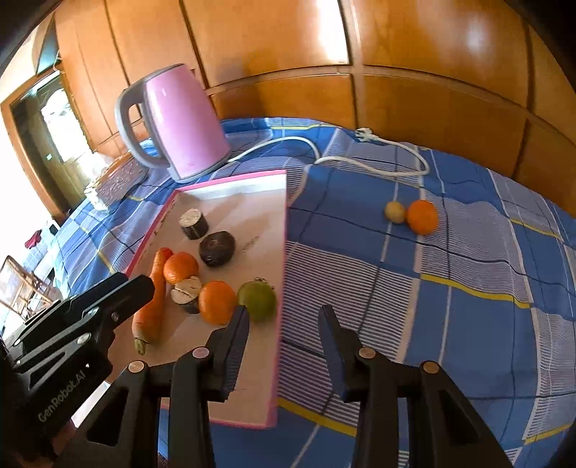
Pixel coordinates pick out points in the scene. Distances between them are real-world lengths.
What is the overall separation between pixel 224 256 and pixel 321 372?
148mm

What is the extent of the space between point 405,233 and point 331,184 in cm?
12.2

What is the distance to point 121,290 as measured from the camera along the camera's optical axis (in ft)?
0.335

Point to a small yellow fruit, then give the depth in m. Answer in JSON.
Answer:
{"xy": [395, 211], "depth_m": 0.232}

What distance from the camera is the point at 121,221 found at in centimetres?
38.6

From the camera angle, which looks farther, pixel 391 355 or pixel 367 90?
pixel 367 90

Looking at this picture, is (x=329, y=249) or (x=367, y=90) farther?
(x=367, y=90)

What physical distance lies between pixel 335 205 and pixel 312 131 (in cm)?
24.2

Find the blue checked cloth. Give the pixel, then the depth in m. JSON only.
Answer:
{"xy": [467, 288], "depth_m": 0.165}

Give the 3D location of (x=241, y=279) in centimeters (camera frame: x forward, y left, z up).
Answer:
(22.1, 4.2, -2.9)

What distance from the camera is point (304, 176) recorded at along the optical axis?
311 millimetres

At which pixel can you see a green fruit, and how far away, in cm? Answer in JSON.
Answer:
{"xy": [257, 300], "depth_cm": 17.3}

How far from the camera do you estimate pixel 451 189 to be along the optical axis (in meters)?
0.257

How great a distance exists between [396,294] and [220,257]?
179mm

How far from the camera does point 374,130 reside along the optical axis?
387mm

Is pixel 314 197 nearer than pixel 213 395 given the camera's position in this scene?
No

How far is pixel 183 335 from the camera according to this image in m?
0.187

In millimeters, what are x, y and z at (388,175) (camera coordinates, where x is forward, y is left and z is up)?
(275, -149, 108)

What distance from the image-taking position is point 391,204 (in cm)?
23.6

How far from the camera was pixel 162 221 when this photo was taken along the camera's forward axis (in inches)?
11.41
